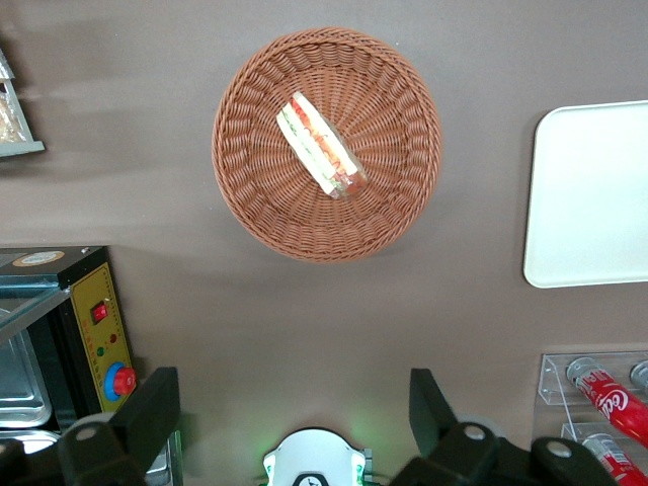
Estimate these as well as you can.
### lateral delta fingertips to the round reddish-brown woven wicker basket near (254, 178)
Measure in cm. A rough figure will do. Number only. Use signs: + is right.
-9

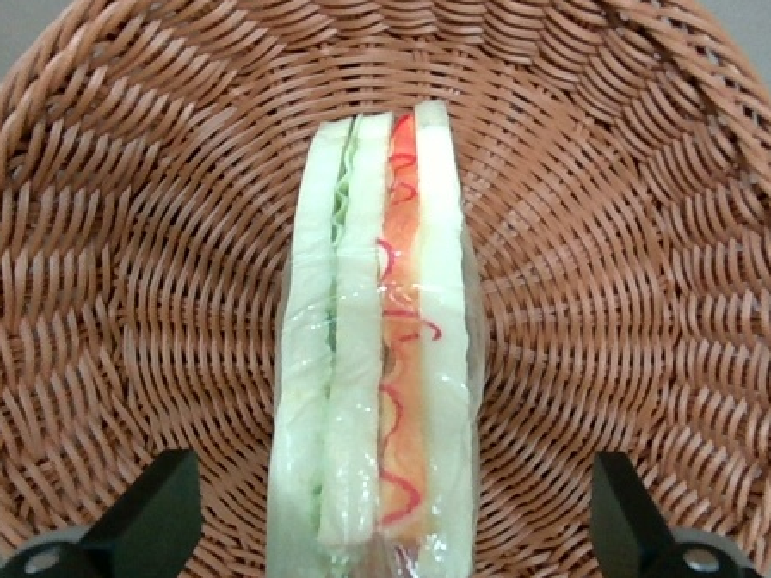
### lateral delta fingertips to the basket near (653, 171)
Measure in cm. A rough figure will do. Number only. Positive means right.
9

